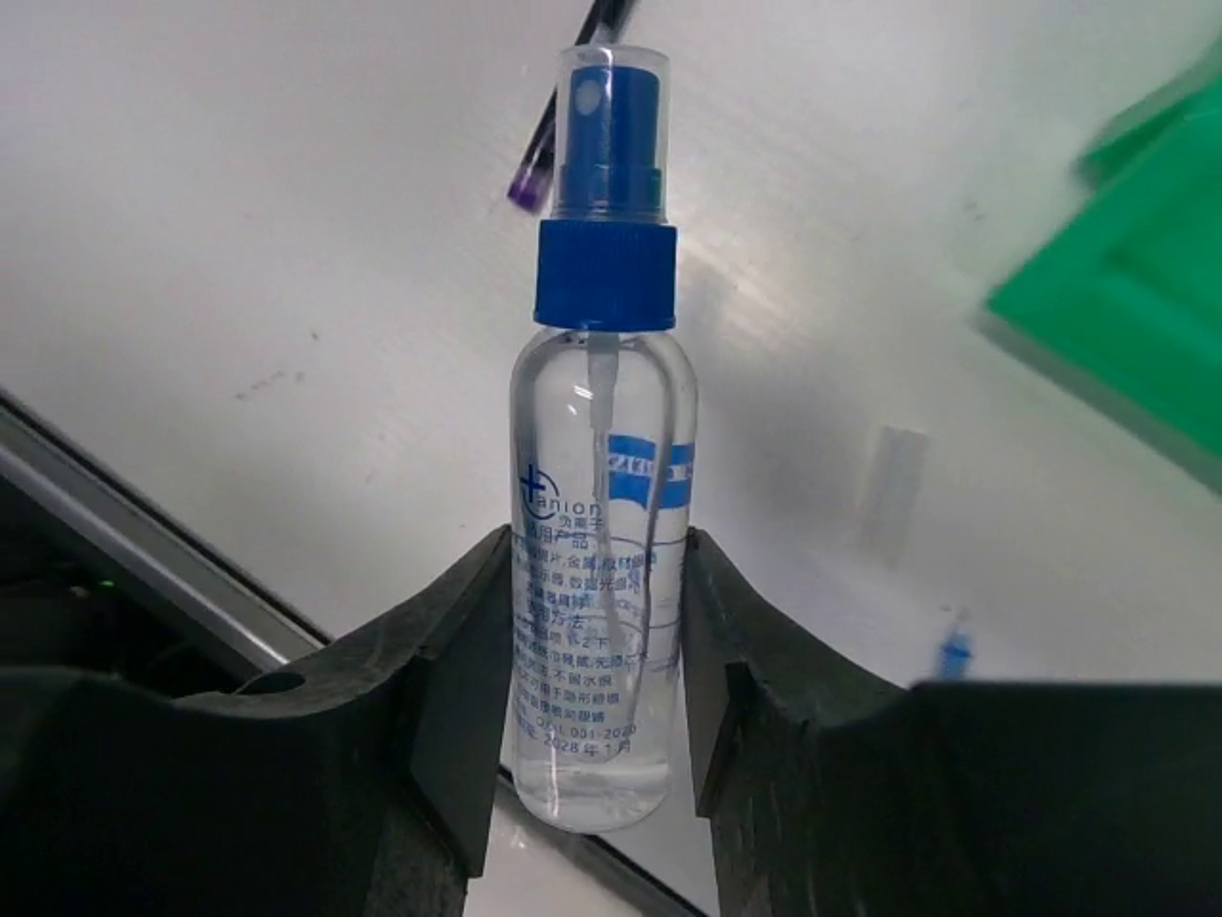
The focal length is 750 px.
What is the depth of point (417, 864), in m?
0.079
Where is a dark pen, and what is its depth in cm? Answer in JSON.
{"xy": [537, 172], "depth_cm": 24.1}
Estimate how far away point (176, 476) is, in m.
0.279
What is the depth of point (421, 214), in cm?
25.4
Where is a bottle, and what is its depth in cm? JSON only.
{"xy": [604, 383], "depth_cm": 11.5}
